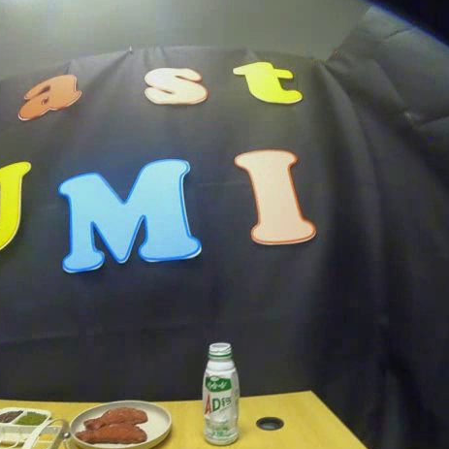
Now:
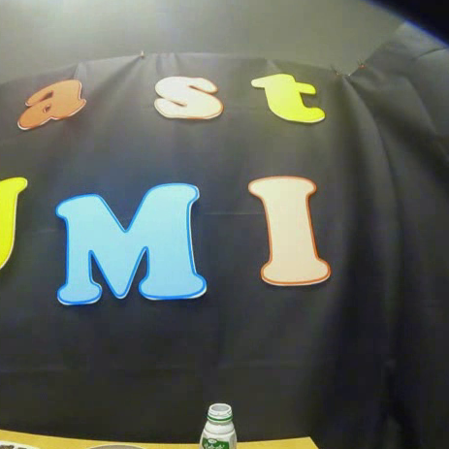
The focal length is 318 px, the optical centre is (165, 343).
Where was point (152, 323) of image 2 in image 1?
[153, 284]
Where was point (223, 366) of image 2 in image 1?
[221, 321]
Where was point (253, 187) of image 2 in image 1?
[239, 160]
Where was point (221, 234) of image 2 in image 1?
[212, 202]
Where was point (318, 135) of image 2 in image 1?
[297, 113]
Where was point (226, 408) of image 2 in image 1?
[225, 346]
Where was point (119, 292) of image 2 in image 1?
[121, 257]
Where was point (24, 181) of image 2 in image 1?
[28, 165]
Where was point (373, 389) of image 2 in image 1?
[369, 344]
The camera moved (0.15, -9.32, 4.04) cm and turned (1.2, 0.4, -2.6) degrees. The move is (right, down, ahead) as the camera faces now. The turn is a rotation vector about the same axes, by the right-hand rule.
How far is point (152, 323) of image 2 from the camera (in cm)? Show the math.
Match in image 1: (153, 284)
Lens distortion: too large to triangulate
Depth by eye ≈ 70.2 cm
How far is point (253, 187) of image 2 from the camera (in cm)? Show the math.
Match in image 1: (239, 160)
Lens distortion: too large to triangulate
Depth by eye ≈ 62.7 cm
